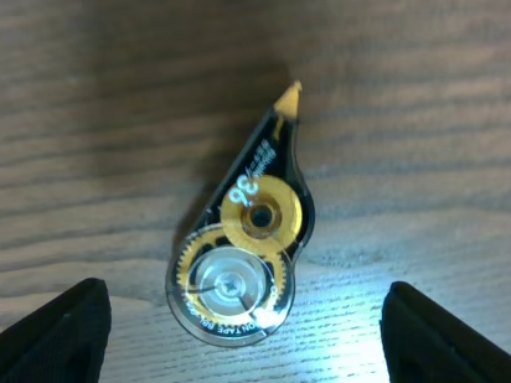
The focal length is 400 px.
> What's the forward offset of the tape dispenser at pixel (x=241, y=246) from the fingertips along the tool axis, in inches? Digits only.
1.7
